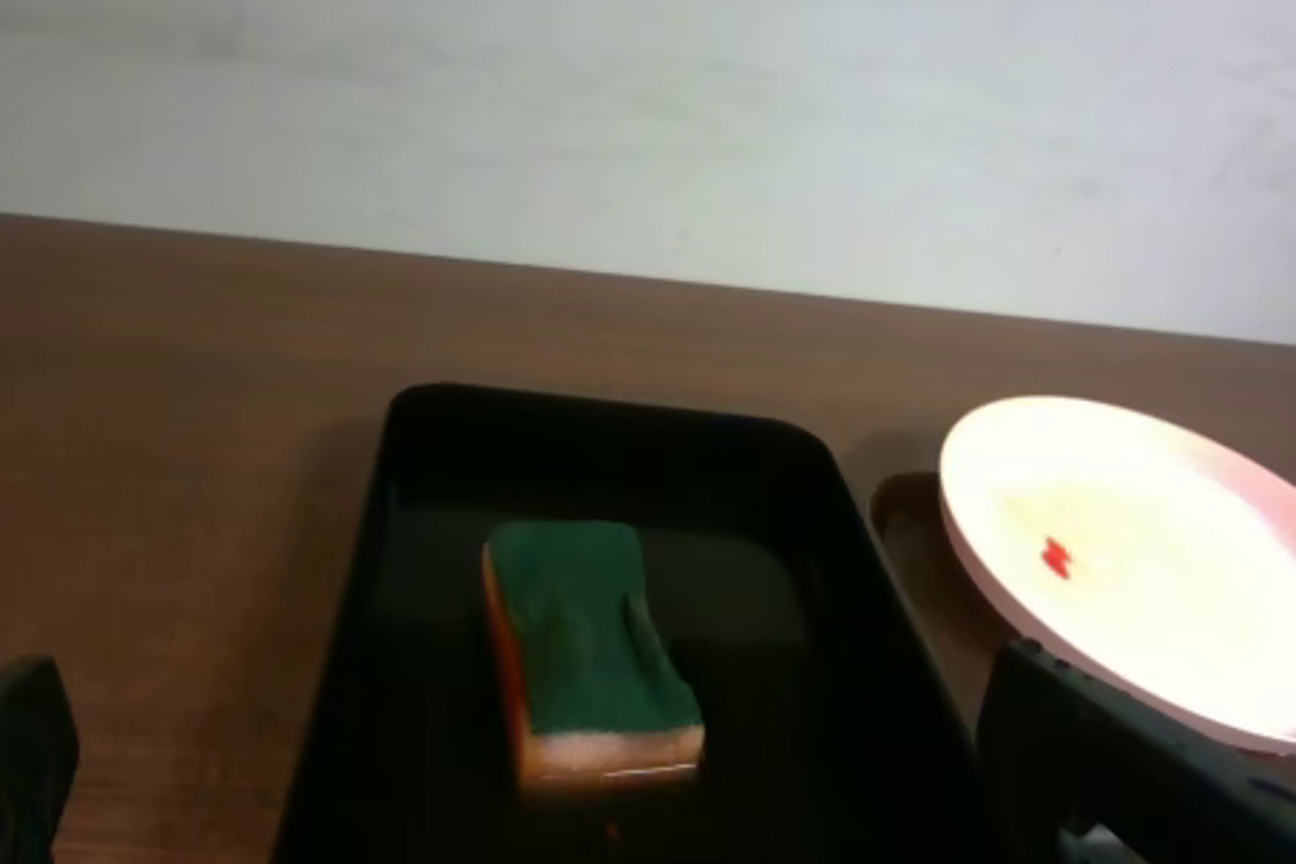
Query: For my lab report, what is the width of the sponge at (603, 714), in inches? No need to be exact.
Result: I'd say 2 in.
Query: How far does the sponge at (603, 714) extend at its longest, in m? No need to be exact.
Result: I make the sponge at (603, 714) about 0.10 m.
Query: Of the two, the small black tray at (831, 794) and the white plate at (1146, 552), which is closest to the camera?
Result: The small black tray is nearer.
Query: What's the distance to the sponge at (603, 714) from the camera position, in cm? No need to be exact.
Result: I'd estimate 29 cm.
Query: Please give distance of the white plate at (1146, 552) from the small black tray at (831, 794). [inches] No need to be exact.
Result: Best guess: 9 in.
